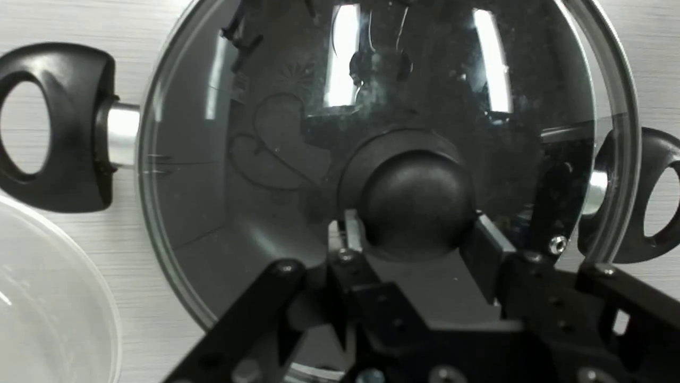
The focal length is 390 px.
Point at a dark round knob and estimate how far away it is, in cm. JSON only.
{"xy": [416, 204], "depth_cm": 15.5}
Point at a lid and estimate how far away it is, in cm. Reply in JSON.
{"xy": [324, 83], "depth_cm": 18.8}
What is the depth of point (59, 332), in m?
0.305
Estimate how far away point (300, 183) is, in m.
0.198
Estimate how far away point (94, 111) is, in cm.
18.5
